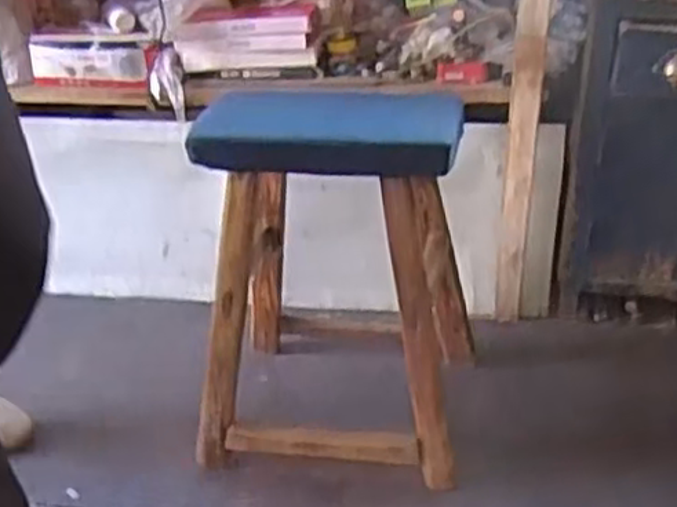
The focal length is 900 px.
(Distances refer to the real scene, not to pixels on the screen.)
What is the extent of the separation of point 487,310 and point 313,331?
0.31 meters

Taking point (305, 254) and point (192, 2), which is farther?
point (305, 254)

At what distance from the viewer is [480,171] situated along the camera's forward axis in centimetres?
144.5

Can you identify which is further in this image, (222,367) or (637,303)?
(637,303)

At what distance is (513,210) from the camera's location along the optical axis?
1.45 meters

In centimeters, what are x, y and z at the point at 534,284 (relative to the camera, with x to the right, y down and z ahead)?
(33.0, 5.4, 152.1)

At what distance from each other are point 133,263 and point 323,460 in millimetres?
565

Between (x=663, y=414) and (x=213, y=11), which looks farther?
(x=213, y=11)

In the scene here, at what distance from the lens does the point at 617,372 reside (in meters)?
1.35

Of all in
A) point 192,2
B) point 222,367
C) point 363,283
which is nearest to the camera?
point 222,367

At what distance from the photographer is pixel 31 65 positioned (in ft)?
4.78

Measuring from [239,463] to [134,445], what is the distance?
0.535ft

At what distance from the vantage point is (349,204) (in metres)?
1.52

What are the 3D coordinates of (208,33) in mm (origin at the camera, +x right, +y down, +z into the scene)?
(-197, -330, 1407)

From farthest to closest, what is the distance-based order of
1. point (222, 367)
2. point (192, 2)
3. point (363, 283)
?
point (363, 283)
point (192, 2)
point (222, 367)

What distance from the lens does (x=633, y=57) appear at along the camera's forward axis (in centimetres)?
129.6

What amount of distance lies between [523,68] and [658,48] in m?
0.18

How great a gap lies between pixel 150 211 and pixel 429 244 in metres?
0.54

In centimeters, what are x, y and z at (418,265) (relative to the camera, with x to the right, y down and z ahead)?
(9.9, 1.6, 112.4)

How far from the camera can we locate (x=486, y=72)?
1407 mm

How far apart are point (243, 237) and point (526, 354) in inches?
21.03

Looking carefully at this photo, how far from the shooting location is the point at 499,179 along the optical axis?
4.720 ft

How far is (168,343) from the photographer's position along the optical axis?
4.849 ft
